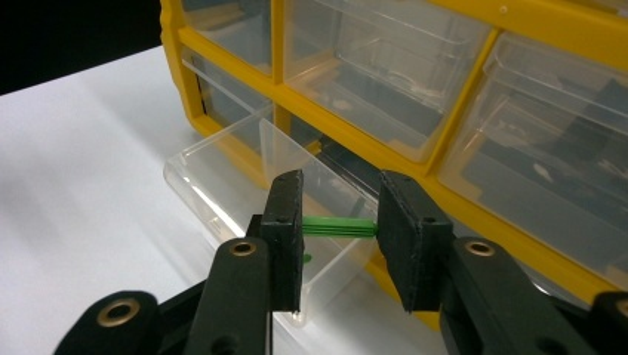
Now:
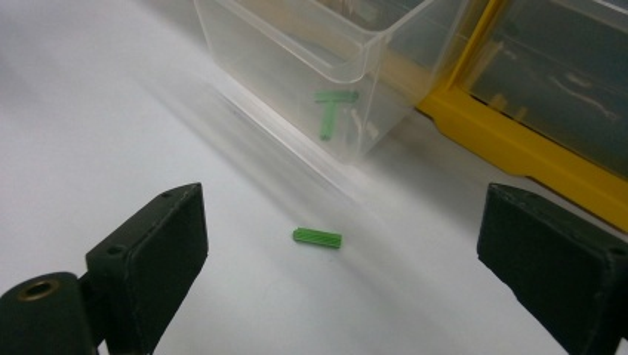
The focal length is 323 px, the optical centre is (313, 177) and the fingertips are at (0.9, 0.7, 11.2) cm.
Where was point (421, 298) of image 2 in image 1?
out of view
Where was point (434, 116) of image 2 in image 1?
[375, 276]
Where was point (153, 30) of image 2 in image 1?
[156, 177]
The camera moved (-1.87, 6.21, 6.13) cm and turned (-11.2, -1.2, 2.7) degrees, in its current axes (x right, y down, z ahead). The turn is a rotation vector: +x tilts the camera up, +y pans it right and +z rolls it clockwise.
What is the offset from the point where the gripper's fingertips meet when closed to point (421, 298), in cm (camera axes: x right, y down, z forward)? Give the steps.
In image 1: out of view, so can't triangulate
Estimated depth ≈ 15.6 cm
Right of the camera = (x - centre x) · depth / focal length = (421 - 313) · 15.6 / 323 = 5.2 cm
Down from the camera = (y - centre y) · depth / focal length = (298 - 177) · 15.6 / 323 = 5.8 cm
Offset = (right, down, depth) - fingertips = (5.2, 5.8, 15.6) - (0.9, 0.7, 11.2) = (4.3, 5.1, 4.4) cm
Would the fingertips close on that exact spot? no
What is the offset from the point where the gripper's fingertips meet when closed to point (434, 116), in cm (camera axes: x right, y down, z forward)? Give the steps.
In image 1: (375, 276)
Lens distortion: small
Corrected for the turn = (375, 276) rotated by (11.2, 1.2, -2.7) degrees = (383, 207)
Disparity in y = 207 - 116 = 91 px
Pixels from centre = 207 - 177 = 30 px
Depth = (focal length · move down - pixels from centre · move ahead) / disparity = (323 · 6.21 - 30 · 6.13) / 91 = (2005.83 - 183.9) / 91 = 1821.93 / 91 = 20.0 cm
Right of the camera = (x - centre x) · depth / focal length = (434 - 313) · 20.0 / 323 = 7.5 cm
Down from the camera = (y - centre y) · depth / focal length = (116 - 177) · 20.0 / 323 = -3.8 cm
Offset = (right, down, depth) - fingertips = (7.5, -3.8, 20.0) - (0.9, 0.7, 11.2) = (6.6, -4.5, 8.8) cm
Would the fingertips close on that exact spot? no
